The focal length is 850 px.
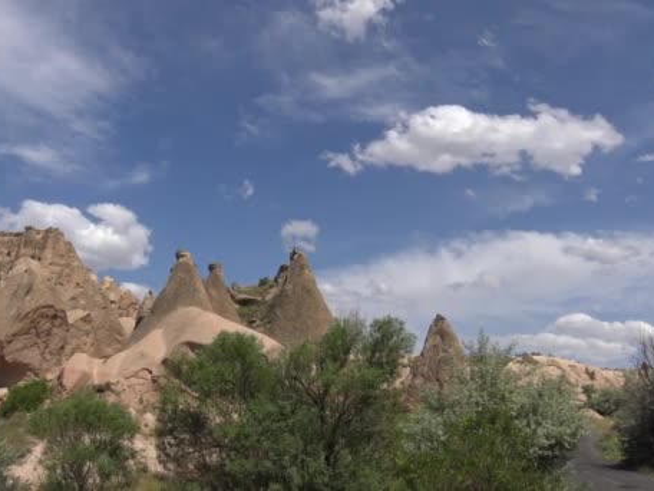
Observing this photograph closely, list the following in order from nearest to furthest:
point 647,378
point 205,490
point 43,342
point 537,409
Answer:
point 537,409 → point 205,490 → point 647,378 → point 43,342

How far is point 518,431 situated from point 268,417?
22.0ft

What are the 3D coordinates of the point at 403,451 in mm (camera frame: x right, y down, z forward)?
(1514, 4062, 16703)

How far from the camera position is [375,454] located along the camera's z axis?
1877 centimetres

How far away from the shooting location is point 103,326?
3512cm

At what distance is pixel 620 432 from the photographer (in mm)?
29594

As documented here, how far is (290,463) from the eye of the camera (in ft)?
59.3

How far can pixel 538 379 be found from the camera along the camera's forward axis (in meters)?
17.4

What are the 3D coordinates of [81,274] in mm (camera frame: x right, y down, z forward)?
(-11243, 1346, 38687)

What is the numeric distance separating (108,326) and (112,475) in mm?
14139

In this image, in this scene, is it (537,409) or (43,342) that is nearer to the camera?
(537,409)

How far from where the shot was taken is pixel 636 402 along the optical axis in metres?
28.2

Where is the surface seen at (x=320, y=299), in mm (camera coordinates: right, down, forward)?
(-243, 2021, 31781)

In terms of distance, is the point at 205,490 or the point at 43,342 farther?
the point at 43,342

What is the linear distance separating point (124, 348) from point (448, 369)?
17487mm

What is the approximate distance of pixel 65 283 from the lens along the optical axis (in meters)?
37.8

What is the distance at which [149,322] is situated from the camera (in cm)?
3134

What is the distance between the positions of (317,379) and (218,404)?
10.9 ft

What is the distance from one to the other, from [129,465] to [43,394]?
844 cm

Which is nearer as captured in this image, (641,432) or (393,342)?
(393,342)

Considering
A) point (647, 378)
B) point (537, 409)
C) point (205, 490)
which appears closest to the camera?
point (537, 409)

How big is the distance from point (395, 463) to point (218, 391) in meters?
5.44

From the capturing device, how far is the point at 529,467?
538 inches
